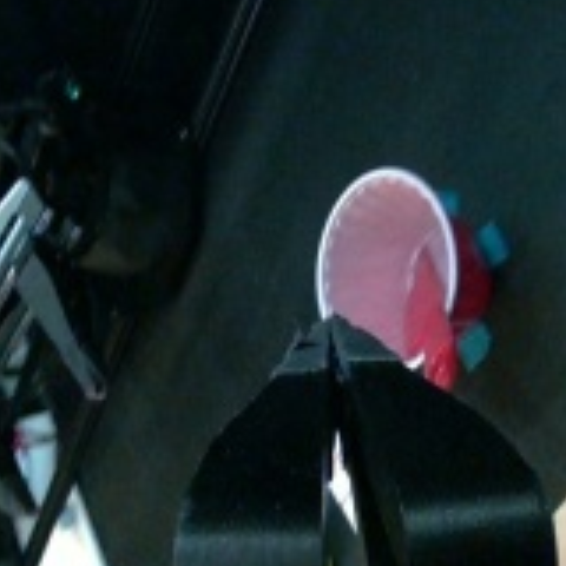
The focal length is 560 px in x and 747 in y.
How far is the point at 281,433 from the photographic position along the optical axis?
0.09 meters

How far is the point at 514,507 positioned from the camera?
0.07 meters

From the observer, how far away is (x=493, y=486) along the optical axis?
75mm

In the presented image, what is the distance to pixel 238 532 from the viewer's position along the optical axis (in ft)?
0.24

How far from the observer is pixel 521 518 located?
71 mm

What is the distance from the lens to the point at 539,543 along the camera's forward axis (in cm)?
7.0

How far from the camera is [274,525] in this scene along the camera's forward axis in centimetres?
7.3

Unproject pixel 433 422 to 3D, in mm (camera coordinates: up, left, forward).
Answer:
(-17, -25, 91)

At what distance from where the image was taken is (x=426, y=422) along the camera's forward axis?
91 mm

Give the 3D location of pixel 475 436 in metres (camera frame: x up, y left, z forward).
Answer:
(-0.018, -0.030, 0.086)

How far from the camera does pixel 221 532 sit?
0.240 feet
